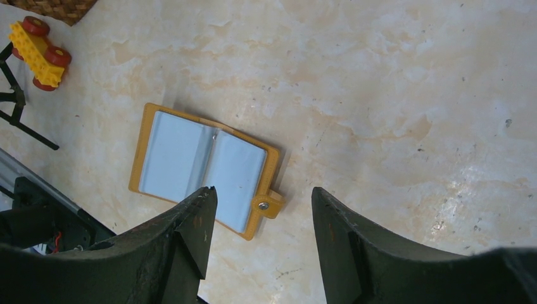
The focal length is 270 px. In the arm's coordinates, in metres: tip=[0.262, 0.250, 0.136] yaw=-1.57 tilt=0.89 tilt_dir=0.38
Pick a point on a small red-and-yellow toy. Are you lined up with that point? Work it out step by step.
Small red-and-yellow toy: pixel (47, 58)
Going straight down, the gripper lands at: (316, 169)
Gap right in the image ~ -0.364 m
Gap up in the image ~ 0.135 m
Image right, in the arm's axes = (cos(yaw), sin(yaw)) = (cos(-1.57), sin(-1.57)) = (0.001, -1.000)
Image up, in the arm's axes = (-sin(yaw), cos(yaw)) = (1.000, 0.001)
Move = gap right * image right + gap up * image up = -0.364 * (0.001, -1.000) + 0.135 * (1.000, 0.001) = (0.135, 0.364) m
Target = tip + move = (0.262, 0.250) + (0.135, 0.364) = (0.397, 0.614) m
Distance to move = sqrt(0.135**2 + 0.364**2) = 0.388 m
Lined up (within 0.02 m)? 0.388 >= 0.02, so no
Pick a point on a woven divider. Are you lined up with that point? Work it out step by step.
Woven divider: pixel (68, 15)
Going straight down, the gripper lands at: (316, 169)
Gap right in the image ~ -0.319 m
Gap up in the image ~ 0.185 m
Image right, in the arm's axes = (cos(yaw), sin(yaw)) = (cos(-1.57), sin(-1.57)) = (0.001, -1.000)
Image up, in the arm's axes = (-sin(yaw), cos(yaw)) = (1.000, 0.001)
Move = gap right * image right + gap up * image up = -0.319 * (0.001, -1.000) + 0.185 * (1.000, 0.001) = (0.185, 0.319) m
Target = tip + move = (0.262, 0.250) + (0.185, 0.319) = (0.447, 0.569) m
Distance to move = sqrt(0.185**2 + 0.319**2) = 0.369 m
Lined up (within 0.02 m)? 0.369 >= 0.02, so no
